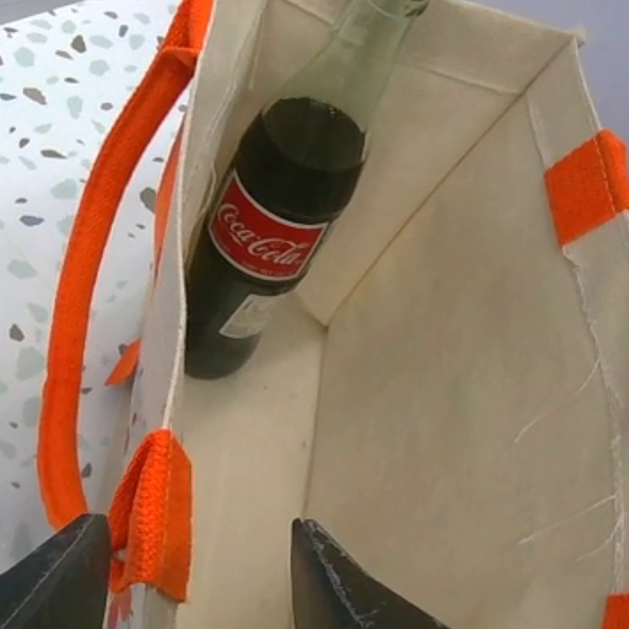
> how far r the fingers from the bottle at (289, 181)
20.7 cm
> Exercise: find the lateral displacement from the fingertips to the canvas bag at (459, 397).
right 11.9 cm
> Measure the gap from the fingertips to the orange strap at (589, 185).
22.8 cm
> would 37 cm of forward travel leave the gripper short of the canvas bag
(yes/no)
no
